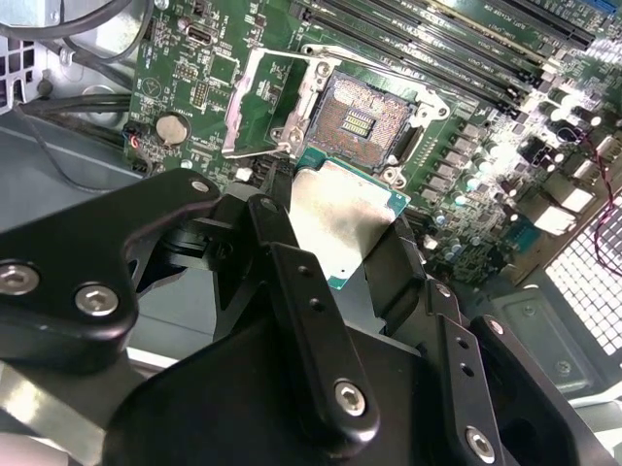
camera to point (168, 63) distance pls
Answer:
9.3 inches
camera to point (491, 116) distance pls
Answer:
9.9 inches
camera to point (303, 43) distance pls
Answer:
9.0 inches
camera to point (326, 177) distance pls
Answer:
5.6 inches
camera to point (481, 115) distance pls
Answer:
9.9 inches
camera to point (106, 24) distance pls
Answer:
9.3 inches
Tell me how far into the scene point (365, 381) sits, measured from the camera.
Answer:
2.7 inches
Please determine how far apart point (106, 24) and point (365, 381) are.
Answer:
10.5 inches
